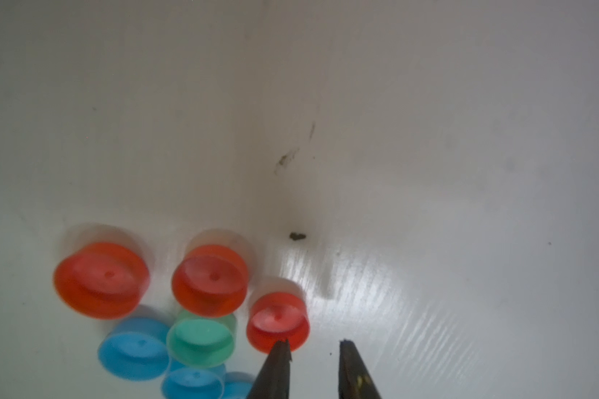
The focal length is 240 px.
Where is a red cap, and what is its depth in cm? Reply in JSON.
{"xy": [278, 321], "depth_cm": 10.5}
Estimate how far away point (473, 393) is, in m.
0.151
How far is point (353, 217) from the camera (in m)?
0.093
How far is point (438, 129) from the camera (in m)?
0.084
